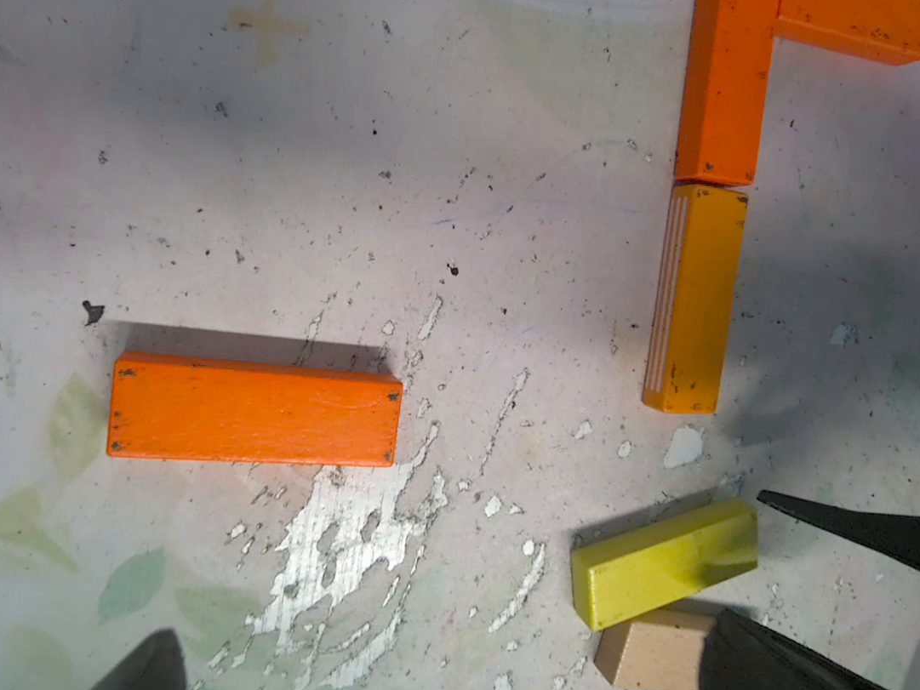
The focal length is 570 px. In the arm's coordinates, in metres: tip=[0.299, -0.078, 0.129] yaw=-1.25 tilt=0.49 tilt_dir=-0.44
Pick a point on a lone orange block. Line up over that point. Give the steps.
Lone orange block: at (254, 407)
Where the gripper would land: (336, 437)
Error right in the picture ≈ -0.025 m
Error up in the picture ≈ 0.013 m
Picture right, in the arm's axes = (cos(yaw), sin(yaw)) = (cos(-1.25), sin(-1.25)) = (0.315, -0.949)
Picture up, in the arm's axes = (-sin(yaw), cos(yaw)) = (0.949, 0.315)
Move = error right * picture right + error up * picture up = -0.025 * (0.315, -0.949) + 0.013 * (0.949, 0.315) = (0.004, 0.028) m
Target = tip + move = (0.299, -0.078) + (0.004, 0.028) = (0.303, -0.050) m
Length of the move = sqrt(0.004^2 + 0.028^2) = 0.028 m
Lined up already (within 0.02 m)? 0.028 >= 0.02, so no
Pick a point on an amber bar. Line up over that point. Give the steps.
Amber bar: at (699, 297)
Where the gripper would land: (336, 437)
Error right in the picture ≈ 0.147 m
Error up in the picture ≈ 0.039 m
Picture right, in the arm's axes = (cos(yaw), sin(yaw)) = (cos(-1.25), sin(-1.25)) = (0.315, -0.949)
Picture up, in the arm's axes = (-sin(yaw), cos(yaw)) = (0.949, 0.315)
Move = error right * picture right + error up * picture up = 0.147 * (0.315, -0.949) + 0.039 * (0.949, 0.315) = (0.083, -0.127) m
Target = tip + move = (0.299, -0.078) + (0.083, -0.127) = (0.382, -0.205) m
Length of the move = sqrt(0.083^2 + (-0.127)^2) = 0.152 m
Lined up already (within 0.02 m)? 0.152 >= 0.02, so no
